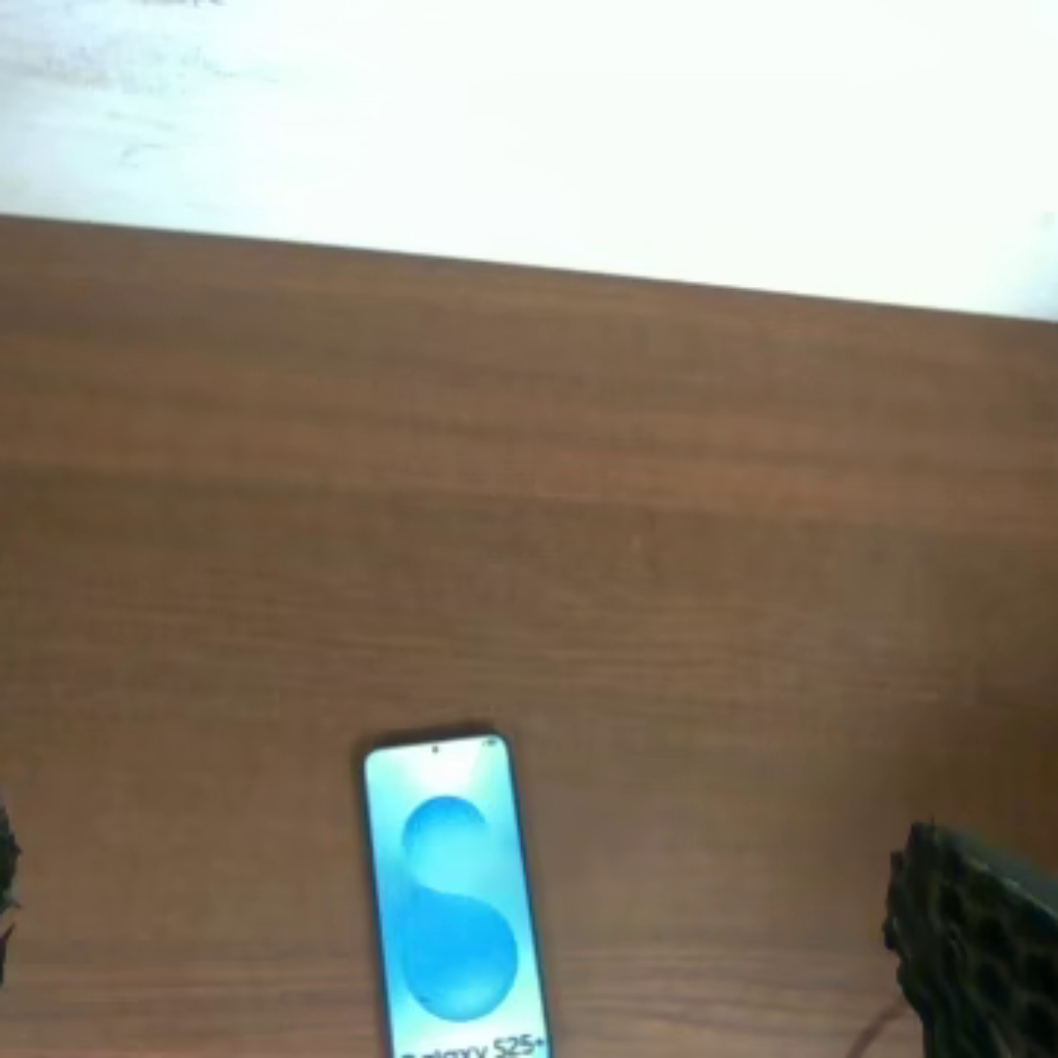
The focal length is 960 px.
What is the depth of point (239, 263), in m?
0.55
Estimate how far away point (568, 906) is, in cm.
47.1
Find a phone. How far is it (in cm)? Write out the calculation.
Location: (462, 983)
Edge pixels: (378, 907), (527, 892)
Apparent size = sqrt((527 - 378)^2 + (907 - 892)^2) = 150 px
Real size ≈ 7.2 cm
Distance = focal length * real size / apparent size = 960 * 7.2 / 150 = 46.1 cm
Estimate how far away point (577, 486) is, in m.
0.54
